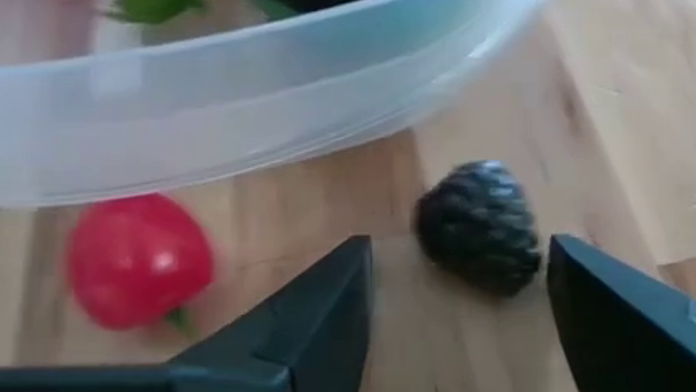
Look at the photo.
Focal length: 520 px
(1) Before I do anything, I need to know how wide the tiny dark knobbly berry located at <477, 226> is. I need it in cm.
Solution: Around 2.7 centimeters
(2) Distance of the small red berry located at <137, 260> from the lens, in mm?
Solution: Around 92 millimeters
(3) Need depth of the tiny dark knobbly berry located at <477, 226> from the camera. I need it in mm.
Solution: Around 103 millimeters
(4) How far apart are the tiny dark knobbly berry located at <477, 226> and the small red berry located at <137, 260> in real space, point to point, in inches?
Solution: Around 2.5 inches
